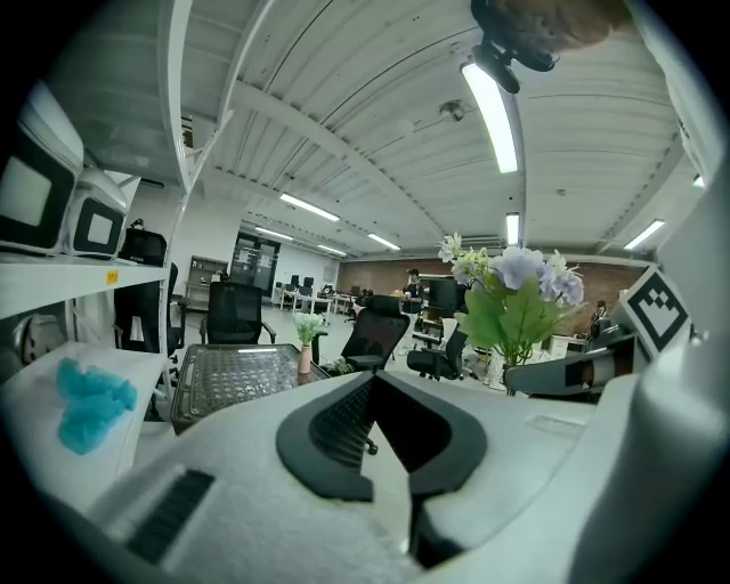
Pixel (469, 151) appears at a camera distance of 4.7ft.
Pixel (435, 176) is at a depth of 6.6ft.
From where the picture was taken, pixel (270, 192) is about 9.3ft away.
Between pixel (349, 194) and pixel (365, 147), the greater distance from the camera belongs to pixel (349, 194).
